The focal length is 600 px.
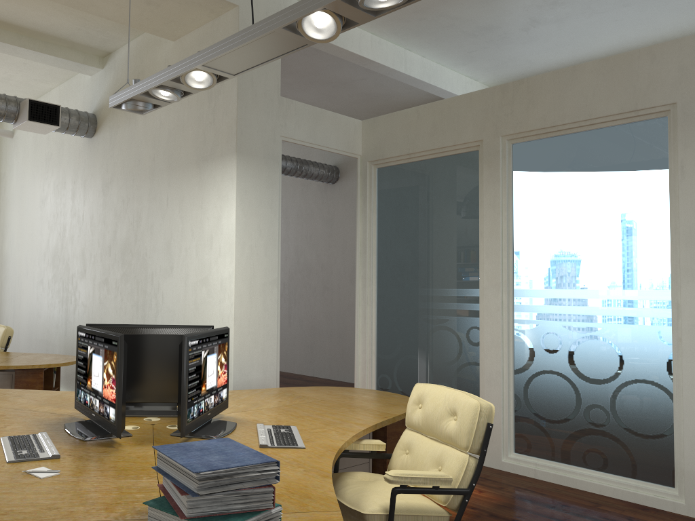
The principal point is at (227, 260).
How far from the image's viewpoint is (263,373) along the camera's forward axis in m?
5.59

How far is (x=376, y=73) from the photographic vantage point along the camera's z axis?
26.2ft

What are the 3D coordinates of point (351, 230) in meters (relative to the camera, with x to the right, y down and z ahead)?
(2.14, -0.51, 10.34)

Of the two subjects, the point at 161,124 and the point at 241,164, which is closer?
the point at 241,164

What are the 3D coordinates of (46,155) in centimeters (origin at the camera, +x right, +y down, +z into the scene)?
(-268, -156, 893)

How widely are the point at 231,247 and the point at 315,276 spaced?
5718 millimetres

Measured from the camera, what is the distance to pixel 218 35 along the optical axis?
5.76m

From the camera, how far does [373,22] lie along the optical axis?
21.3 ft

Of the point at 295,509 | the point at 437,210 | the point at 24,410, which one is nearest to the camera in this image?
the point at 295,509

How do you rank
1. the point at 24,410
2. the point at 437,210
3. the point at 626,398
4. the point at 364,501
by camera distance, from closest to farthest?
the point at 364,501
the point at 24,410
the point at 626,398
the point at 437,210

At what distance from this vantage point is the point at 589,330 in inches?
190

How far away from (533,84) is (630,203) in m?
1.30

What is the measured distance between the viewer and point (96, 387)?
10.7 feet

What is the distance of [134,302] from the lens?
6.75m

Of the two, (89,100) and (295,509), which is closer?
(295,509)

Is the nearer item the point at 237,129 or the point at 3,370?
the point at 237,129

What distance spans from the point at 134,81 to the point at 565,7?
4583 mm

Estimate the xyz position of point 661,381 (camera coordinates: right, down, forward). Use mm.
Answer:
(3196, 892, 4430)

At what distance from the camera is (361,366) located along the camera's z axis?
6.46 meters

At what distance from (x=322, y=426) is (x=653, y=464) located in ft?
9.25

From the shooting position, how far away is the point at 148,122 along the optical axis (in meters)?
6.70

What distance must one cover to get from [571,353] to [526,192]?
1.41 m

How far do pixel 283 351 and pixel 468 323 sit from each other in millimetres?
6104
